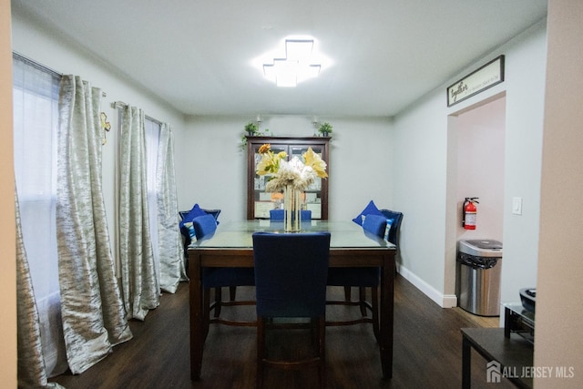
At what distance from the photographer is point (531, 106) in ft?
5.96

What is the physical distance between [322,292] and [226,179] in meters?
3.05

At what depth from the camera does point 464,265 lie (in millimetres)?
2750

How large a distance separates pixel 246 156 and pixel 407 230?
262cm

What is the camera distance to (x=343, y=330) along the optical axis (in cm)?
235

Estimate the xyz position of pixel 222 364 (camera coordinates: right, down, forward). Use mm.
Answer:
(-482, 1194, 1868)

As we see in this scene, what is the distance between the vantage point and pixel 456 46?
2.05 meters

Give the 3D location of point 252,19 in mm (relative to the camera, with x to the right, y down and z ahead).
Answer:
(-254, -1146, 1746)

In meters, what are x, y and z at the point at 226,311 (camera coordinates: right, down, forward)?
(-0.66, 1.17, 2.68)

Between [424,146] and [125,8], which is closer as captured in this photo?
[125,8]

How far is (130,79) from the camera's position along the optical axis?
8.88 ft

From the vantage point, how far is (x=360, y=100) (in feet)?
11.2

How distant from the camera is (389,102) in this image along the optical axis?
3500 mm

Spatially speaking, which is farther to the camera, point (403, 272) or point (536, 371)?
point (403, 272)

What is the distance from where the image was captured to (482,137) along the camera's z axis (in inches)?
114

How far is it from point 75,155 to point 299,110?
2.77 metres

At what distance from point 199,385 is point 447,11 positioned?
278 cm

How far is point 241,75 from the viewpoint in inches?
104

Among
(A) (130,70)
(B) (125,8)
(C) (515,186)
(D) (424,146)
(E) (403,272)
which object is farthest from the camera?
(E) (403,272)

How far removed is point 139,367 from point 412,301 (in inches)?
103

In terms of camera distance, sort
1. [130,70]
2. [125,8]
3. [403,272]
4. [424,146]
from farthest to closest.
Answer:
[403,272], [424,146], [130,70], [125,8]

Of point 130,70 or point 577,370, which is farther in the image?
point 130,70

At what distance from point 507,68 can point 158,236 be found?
12.3 feet
